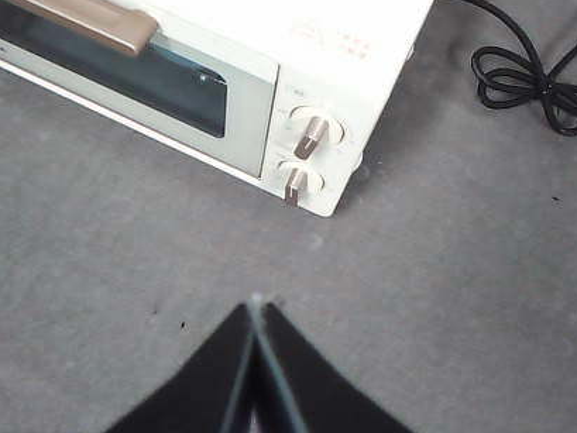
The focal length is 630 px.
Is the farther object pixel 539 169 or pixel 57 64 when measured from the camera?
pixel 539 169

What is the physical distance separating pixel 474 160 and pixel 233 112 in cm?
26.0

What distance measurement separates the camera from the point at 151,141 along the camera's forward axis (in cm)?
55.7

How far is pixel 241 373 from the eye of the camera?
0.323 feet

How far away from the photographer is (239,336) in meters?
0.110

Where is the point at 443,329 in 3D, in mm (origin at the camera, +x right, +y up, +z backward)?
(125, -91, -526)

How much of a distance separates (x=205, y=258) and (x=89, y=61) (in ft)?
0.591

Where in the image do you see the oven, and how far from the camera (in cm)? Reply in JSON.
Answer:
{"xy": [165, 7], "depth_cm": 36.6}

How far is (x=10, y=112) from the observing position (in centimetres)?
55.0

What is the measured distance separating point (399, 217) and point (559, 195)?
15.1cm

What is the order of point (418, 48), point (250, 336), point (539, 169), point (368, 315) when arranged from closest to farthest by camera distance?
point (250, 336) → point (368, 315) → point (539, 169) → point (418, 48)

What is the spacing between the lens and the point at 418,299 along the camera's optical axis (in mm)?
533

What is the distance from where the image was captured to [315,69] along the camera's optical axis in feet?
1.180

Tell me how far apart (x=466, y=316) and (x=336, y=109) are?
0.790 feet

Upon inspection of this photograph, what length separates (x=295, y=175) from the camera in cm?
45.8

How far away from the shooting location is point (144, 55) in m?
0.423

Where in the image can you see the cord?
(538,71)

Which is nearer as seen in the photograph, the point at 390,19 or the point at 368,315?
the point at 390,19

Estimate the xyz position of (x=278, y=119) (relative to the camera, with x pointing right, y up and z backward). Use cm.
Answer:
(-0.7, 6.4, -41.7)
